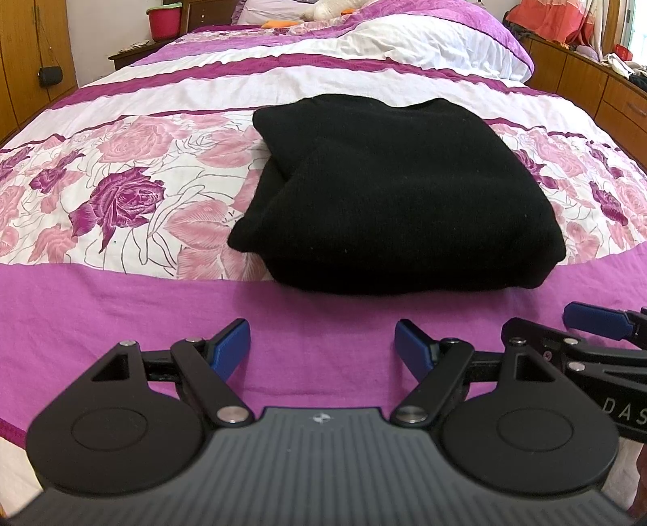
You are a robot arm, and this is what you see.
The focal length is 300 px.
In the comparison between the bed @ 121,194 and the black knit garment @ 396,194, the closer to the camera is the black knit garment.
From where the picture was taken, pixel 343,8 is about 1.153m away.
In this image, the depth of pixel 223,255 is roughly 0.192m.
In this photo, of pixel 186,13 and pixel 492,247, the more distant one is pixel 186,13.
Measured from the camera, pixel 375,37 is 0.665m away.
